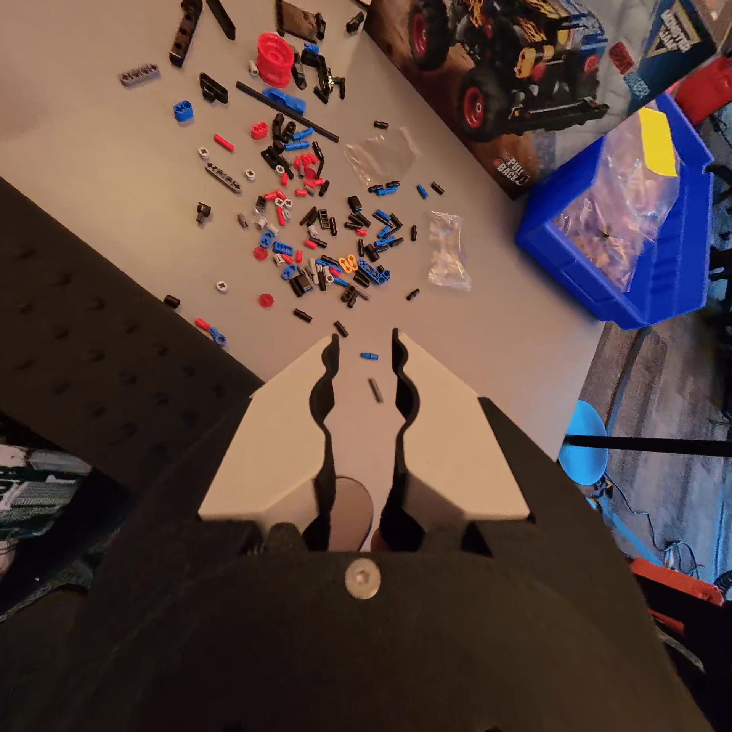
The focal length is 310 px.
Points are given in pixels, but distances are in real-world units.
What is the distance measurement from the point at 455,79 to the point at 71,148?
359 mm

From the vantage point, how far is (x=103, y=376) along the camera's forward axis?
184 millimetres

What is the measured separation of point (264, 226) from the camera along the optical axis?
10.02 inches

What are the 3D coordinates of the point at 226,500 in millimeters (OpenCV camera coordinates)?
(-30, 28, 65)

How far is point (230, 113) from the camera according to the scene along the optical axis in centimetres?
26.3

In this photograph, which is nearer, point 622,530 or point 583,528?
point 583,528

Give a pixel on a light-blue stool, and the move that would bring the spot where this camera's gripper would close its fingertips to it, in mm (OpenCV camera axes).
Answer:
(583, 465), offset (943, 447, 1178)

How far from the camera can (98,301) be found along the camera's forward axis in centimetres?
18.9

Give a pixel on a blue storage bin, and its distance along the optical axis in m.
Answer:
(633, 245), 0.384 m

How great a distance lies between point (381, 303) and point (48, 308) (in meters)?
0.23

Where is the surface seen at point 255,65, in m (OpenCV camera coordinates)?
(-0.098, -0.267, 0.273)

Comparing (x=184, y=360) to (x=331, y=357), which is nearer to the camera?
(x=331, y=357)

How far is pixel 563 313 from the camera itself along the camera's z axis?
1.345 ft

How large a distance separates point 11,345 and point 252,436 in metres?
0.19

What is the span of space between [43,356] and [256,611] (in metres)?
0.21

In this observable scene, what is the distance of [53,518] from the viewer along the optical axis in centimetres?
22.6

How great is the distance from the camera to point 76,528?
24.6 cm

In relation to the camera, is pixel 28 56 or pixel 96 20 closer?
pixel 28 56

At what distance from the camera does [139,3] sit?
0.25 meters
